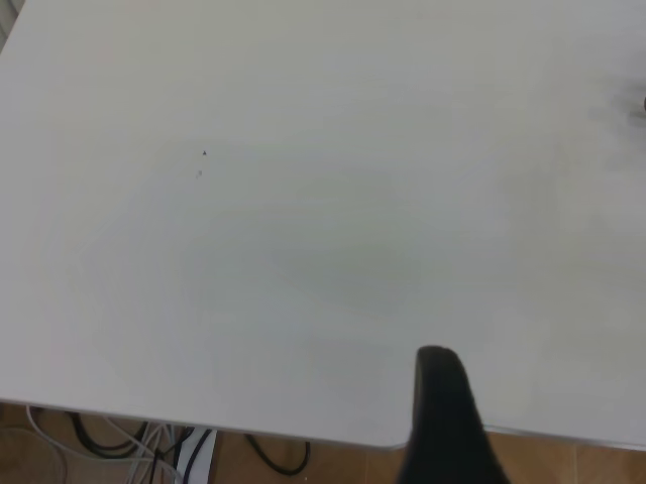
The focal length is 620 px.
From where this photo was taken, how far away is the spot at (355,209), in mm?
~535 mm

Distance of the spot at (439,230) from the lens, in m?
~0.528 m

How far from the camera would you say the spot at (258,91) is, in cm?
~58.5 cm

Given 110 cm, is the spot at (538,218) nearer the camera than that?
Yes

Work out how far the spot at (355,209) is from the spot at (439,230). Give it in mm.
~74 mm

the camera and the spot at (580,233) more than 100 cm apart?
No

